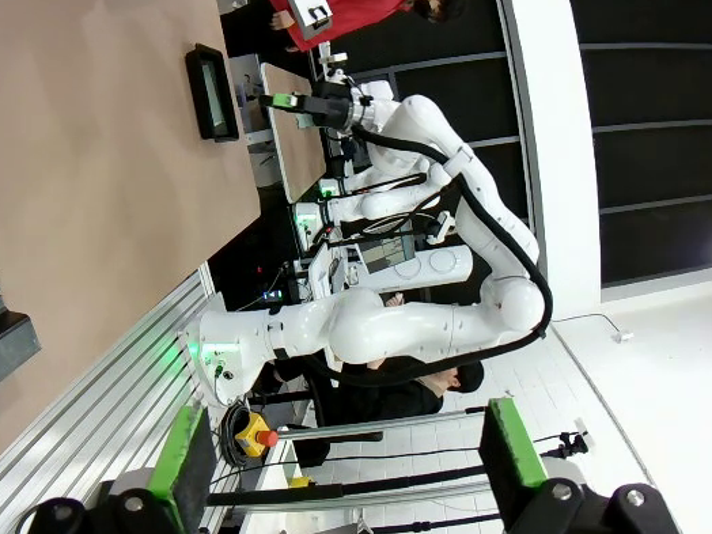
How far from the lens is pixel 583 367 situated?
3943mm

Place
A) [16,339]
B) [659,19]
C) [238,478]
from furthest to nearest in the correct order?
[659,19], [238,478], [16,339]

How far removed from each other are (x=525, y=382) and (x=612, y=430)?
99.7cm

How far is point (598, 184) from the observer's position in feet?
15.309

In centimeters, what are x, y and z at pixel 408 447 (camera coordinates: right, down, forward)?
(39.9, 136.9, 355.2)

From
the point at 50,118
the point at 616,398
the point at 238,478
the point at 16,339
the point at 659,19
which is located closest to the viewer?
the point at 16,339

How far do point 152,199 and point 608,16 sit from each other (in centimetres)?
509.7

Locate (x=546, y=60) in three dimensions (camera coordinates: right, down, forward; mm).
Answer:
(1796, -1946, 4122)

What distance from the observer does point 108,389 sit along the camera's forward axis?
681 mm

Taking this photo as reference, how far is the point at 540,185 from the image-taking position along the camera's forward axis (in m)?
4.546

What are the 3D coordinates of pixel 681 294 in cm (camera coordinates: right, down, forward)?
(366.1, 29.1, 469.7)

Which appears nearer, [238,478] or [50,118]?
[50,118]

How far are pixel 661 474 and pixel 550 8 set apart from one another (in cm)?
403.0

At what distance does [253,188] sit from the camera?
3.645 ft

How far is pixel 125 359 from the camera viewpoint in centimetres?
74.9

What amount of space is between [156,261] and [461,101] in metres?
4.434

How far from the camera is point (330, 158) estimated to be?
9.837 ft

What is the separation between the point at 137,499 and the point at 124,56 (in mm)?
654

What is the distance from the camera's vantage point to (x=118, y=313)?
0.516m

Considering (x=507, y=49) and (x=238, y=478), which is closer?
(x=238, y=478)

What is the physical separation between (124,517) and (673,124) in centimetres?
575.0

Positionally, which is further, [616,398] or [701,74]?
[701,74]

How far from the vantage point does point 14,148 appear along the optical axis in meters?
0.368
